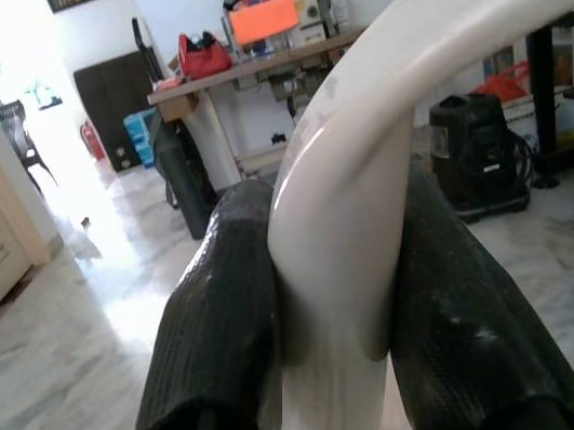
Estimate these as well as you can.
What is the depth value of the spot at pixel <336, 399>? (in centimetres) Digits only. 8.2
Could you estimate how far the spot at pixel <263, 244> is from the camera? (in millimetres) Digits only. 71
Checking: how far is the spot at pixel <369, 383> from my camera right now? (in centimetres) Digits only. 8.8
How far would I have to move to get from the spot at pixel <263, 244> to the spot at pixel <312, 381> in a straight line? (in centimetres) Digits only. 2.8
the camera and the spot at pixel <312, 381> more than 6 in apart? no
